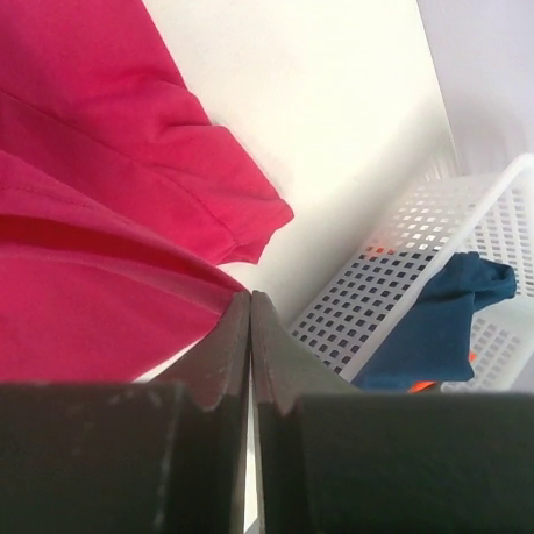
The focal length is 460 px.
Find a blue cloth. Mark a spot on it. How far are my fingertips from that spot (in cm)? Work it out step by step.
Where the fingertips would meet: at (246, 314), depth ≈ 14.9 cm
Blue cloth: at (447, 313), depth ≈ 30.7 cm
Forward = object depth - fingertip depth = 30.7 - 14.9 = 15.8 cm
Right of the fingertips ≈ 13.5 cm
Down from the fingertips ≈ 1.8 cm
Distance = √(forward² + right² + down²) = √(15.8² + 13.5² + 1.8²) = 20.9 cm
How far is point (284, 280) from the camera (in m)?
0.396
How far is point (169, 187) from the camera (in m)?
0.291
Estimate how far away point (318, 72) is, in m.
0.352
